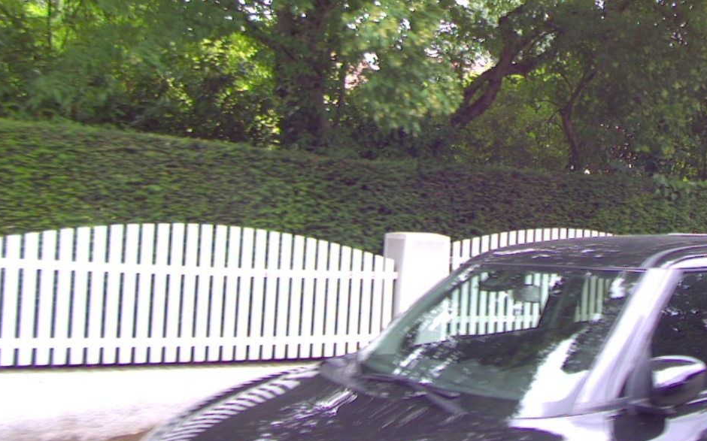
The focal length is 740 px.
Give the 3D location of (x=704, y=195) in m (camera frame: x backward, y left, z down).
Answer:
(-8.49, -4.13, -0.28)

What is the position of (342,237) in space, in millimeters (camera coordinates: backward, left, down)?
(-6340, 88, 135)

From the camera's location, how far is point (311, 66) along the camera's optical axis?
7547mm

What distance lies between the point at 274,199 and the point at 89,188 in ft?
4.61

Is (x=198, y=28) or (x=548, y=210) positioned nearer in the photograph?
(x=198, y=28)

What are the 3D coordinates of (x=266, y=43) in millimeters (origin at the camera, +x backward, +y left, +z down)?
(-7152, 822, -1630)

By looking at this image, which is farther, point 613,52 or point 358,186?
point 613,52

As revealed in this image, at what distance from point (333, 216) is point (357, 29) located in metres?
1.93

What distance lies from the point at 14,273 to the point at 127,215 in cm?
92

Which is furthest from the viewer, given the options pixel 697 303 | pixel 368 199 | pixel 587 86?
pixel 587 86

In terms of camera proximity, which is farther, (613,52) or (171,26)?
(613,52)

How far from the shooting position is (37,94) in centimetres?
578

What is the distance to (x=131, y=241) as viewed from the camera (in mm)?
5477

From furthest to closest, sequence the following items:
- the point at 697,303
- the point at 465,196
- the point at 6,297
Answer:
the point at 465,196
the point at 6,297
the point at 697,303

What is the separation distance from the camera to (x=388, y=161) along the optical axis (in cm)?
672

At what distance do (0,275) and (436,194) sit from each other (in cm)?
360

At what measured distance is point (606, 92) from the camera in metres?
8.20

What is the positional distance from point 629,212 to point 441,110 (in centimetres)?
348

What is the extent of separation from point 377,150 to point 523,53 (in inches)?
83.0

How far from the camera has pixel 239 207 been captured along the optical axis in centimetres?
592

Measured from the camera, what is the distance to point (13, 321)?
489 centimetres

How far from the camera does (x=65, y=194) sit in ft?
17.4

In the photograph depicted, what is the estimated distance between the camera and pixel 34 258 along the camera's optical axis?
17.0 ft
